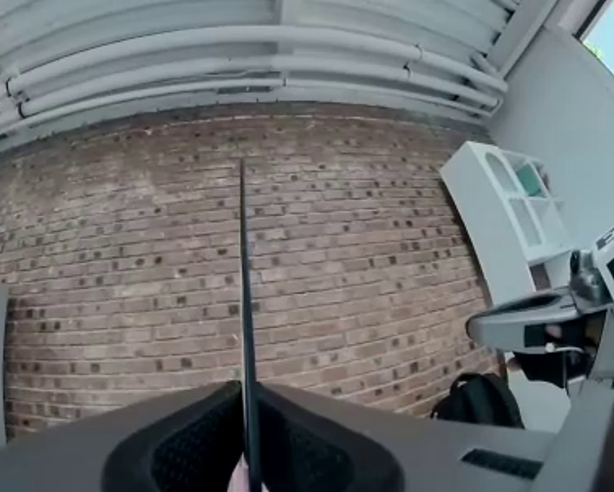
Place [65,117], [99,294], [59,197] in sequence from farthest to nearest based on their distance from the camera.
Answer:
1. [65,117]
2. [59,197]
3. [99,294]

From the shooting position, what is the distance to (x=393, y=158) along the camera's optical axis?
1456mm

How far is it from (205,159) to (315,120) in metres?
0.720

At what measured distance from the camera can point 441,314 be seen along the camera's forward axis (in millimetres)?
1111

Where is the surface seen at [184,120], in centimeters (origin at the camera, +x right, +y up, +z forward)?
(-66.1, 73.5, 120.0)

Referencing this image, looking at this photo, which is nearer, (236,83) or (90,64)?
(90,64)

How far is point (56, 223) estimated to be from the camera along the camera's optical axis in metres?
0.771

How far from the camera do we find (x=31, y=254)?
67.9 cm

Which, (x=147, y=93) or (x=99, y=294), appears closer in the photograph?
(x=99, y=294)

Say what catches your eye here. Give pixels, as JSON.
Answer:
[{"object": "notebook", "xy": [242, 317]}]

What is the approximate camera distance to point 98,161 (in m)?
0.959

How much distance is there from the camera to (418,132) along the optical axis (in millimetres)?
1664

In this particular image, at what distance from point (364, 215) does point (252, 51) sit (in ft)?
3.468

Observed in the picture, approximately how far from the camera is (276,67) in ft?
3.879

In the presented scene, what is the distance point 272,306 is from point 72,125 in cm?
165.9

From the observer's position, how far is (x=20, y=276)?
0.623m

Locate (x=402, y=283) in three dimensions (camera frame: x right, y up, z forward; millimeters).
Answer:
(431, -163, 1114)

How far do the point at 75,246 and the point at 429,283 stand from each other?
1.640 m
